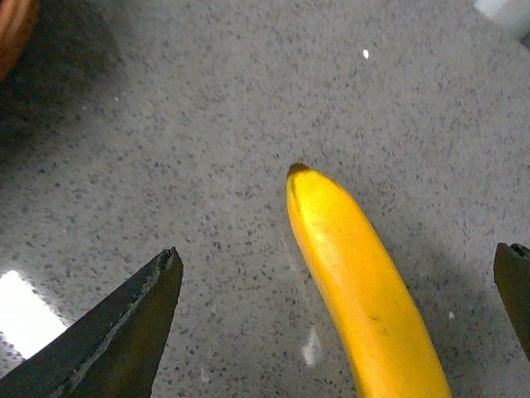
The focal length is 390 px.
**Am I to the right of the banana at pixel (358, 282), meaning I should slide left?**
No

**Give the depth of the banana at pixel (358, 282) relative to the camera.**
Approximately 6.1 inches.

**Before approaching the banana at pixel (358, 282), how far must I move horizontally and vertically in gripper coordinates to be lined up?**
0.7 inches to the right, 1.9 inches down.

